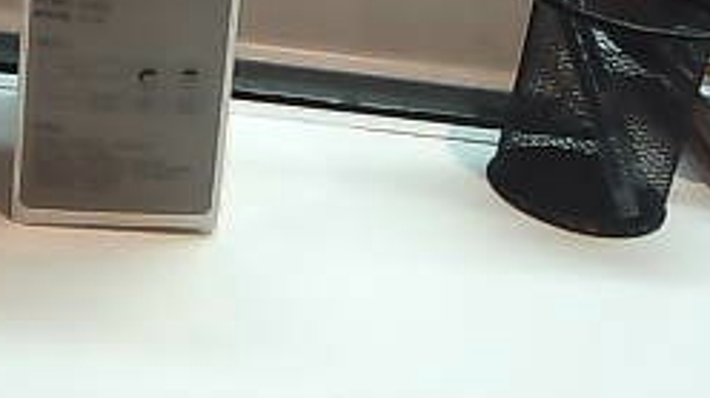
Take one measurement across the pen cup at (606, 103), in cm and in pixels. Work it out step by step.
True size ≈ 7.6 cm
Endpoints: (519, 74), (687, 130)
Size in the image = √((687 − 519)² + (130 − 74)²) = 177 px
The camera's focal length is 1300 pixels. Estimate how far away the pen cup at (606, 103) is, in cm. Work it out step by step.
Depth = focal length × true size / size in the image = 1300 × 7.6 / 177 = 55.8 cm
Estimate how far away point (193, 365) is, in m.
0.432
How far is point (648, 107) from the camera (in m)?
0.558
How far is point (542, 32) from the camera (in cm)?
57.1
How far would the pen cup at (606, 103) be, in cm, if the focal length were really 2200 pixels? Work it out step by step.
Depth = focal length × true size / size in the image = 2200 × 7.6 / 177 = 94.5 cm
